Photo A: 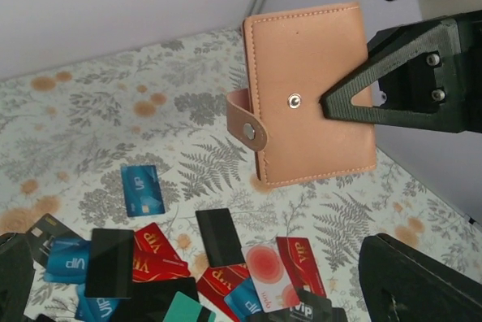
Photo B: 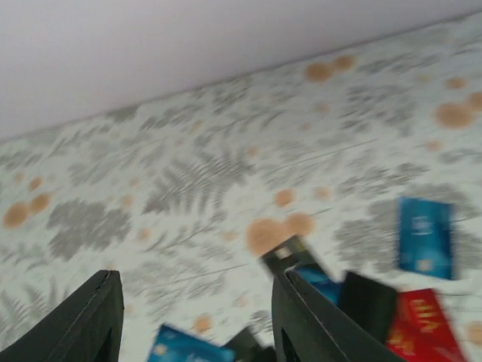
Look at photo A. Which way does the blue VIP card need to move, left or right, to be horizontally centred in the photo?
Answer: right
